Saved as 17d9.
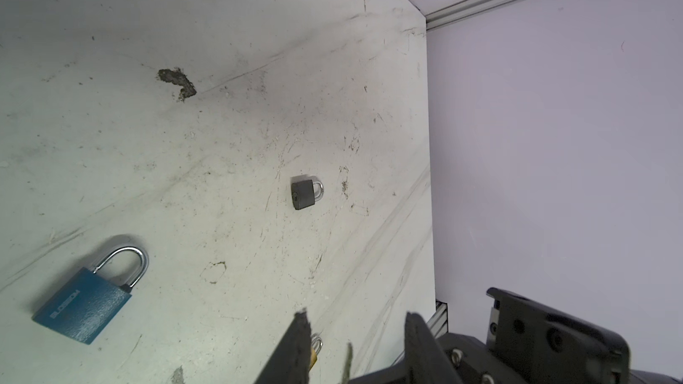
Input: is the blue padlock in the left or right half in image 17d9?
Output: Left
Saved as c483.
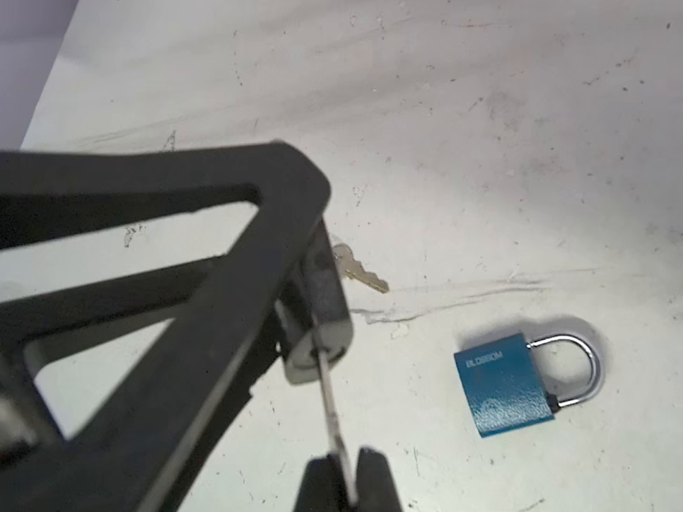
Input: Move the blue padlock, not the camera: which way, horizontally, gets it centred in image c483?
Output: Left
